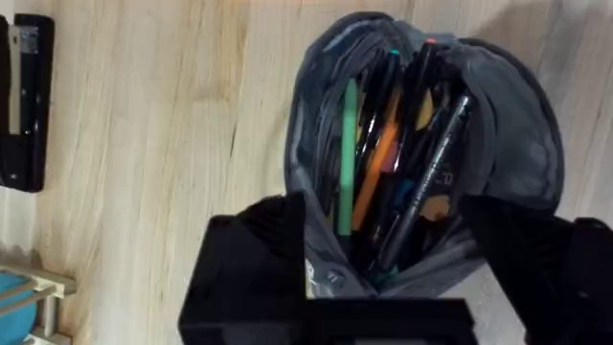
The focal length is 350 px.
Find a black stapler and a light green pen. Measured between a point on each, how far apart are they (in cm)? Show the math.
Black stapler: at (23, 101), depth ≈ 36.1 cm
Light green pen: at (347, 144), depth ≈ 25.0 cm
Offset across the image ≈ 32.6 cm
Depth offset = 36.1 - 25.0 = 11.1 cm
Straight-line distance = √(offset across the image² + depth offset²) = √(32.6² + 11.1²) = 34.4 cm
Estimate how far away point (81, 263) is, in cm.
37.8
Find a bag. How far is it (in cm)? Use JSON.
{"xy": [518, 134], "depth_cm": 19.7}
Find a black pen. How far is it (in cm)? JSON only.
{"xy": [424, 184], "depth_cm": 24.7}
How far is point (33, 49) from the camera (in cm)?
35.3
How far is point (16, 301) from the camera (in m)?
0.343
